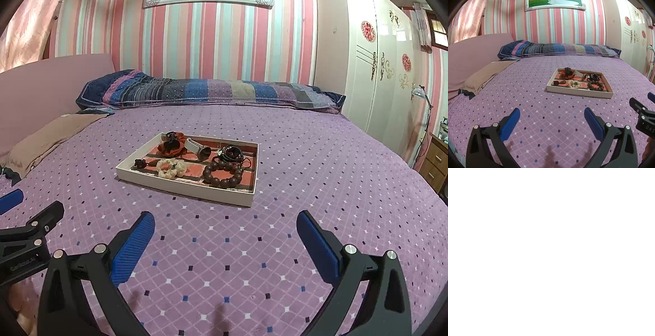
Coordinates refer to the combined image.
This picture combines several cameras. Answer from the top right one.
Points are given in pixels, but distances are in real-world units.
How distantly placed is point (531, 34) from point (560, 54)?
1.00 meters

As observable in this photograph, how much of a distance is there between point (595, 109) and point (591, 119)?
224mm

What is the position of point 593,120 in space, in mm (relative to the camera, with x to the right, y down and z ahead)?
(50, 42, 79)

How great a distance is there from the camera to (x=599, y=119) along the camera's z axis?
0.07 m

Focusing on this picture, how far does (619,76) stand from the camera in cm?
49.5

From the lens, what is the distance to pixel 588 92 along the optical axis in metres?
0.33

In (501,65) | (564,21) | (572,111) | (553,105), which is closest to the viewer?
(572,111)

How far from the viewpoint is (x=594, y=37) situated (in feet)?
4.67

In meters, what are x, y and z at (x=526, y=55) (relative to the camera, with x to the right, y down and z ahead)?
(-0.387, -0.436, 1.109)

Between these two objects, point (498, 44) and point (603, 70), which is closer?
point (603, 70)

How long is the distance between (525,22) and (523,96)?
1.82 metres

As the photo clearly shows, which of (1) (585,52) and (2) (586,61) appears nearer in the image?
(2) (586,61)

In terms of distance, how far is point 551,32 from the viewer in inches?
57.74

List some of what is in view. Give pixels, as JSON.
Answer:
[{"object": "pink headboard", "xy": [474, 51]}]

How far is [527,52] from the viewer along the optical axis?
1107 millimetres

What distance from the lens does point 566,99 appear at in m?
0.33

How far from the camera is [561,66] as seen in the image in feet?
2.26

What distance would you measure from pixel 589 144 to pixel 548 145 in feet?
0.38
